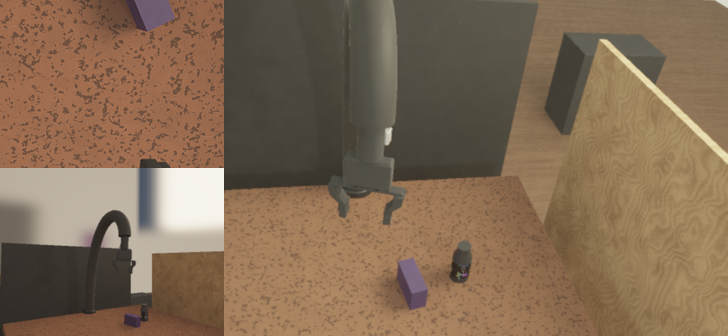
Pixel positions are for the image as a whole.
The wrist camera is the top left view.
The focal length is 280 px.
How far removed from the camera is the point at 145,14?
0.336 meters

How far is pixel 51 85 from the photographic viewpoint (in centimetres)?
39.7

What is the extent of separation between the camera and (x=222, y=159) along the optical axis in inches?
18.03

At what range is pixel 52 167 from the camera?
1.405 feet

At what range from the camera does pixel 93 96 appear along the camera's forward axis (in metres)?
0.408

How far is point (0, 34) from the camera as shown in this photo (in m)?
0.371

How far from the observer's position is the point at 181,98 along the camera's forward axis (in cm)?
42.5

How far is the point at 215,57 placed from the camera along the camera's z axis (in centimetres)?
41.6

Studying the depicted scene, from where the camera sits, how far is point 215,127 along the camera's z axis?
443 mm
